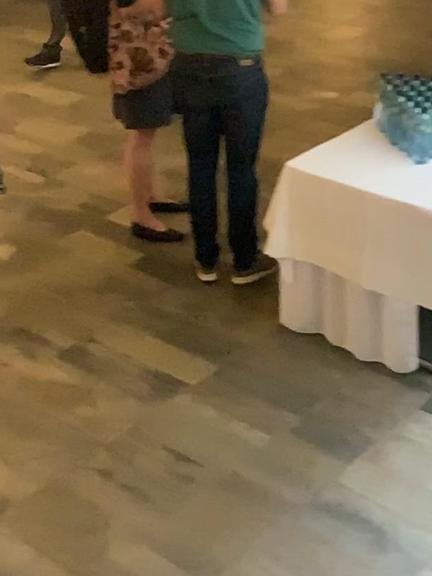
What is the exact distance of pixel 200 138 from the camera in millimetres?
4715

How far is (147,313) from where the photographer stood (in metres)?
4.77

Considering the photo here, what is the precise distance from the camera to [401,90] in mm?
4315

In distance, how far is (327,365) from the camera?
171 inches

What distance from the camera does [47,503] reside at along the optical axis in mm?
3740

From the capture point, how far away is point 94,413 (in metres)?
4.16

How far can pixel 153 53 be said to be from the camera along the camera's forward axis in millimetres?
4688

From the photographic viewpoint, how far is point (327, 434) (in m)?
3.98
